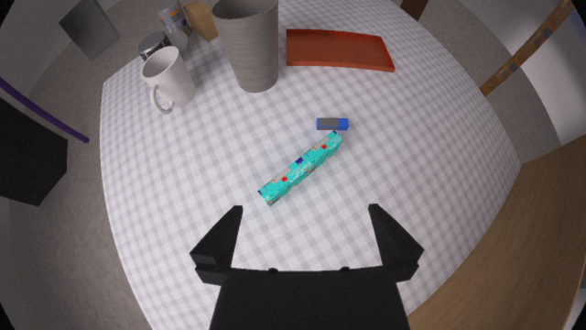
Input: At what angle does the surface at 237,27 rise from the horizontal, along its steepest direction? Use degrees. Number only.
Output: 88
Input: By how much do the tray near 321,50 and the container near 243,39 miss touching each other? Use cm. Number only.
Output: 2.3
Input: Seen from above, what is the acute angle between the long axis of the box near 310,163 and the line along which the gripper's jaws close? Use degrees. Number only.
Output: 40
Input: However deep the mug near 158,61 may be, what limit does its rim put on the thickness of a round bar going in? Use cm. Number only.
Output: 7.5
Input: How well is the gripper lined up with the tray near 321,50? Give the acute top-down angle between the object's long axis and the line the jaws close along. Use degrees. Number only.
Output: 2
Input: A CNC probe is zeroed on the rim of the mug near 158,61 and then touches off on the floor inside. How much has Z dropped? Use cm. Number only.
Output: 10.5
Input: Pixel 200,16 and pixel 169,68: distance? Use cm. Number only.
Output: 20.5
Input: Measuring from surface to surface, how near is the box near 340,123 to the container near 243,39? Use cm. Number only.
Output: 11.7
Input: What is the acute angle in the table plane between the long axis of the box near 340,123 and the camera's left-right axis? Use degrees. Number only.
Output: 1
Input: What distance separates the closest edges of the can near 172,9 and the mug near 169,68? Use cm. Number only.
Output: 17.4
